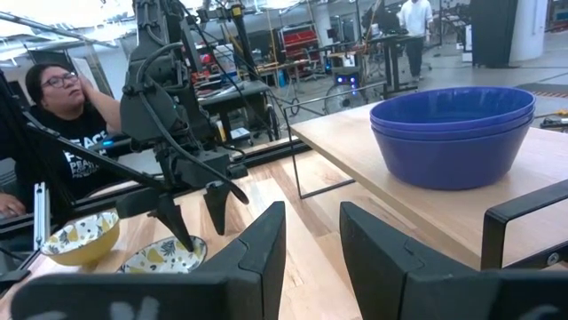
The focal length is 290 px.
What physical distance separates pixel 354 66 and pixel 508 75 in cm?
239.4

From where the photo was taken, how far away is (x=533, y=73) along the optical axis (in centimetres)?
414.6

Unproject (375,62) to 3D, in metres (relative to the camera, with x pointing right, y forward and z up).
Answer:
(1.317, 4.146, 1.439)

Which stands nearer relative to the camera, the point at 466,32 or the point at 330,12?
the point at 330,12

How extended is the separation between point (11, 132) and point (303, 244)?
26.09 inches

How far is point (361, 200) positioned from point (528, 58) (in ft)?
18.20

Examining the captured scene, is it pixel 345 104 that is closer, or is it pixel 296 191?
pixel 296 191

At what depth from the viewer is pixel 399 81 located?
4.29 metres

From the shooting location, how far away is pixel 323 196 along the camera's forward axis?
571 millimetres

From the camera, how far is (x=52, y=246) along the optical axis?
19.38 inches

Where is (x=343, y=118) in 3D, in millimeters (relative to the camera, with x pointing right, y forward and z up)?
(101, 490, 74)

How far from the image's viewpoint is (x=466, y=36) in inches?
177.05

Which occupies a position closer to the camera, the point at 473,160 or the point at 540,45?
the point at 473,160

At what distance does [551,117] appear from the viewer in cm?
302.2

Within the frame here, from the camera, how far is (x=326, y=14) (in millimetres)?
3955

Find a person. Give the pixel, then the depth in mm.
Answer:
(61, 116), 1346 mm

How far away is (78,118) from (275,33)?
10.271 ft

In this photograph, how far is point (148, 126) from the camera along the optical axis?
1.065 feet
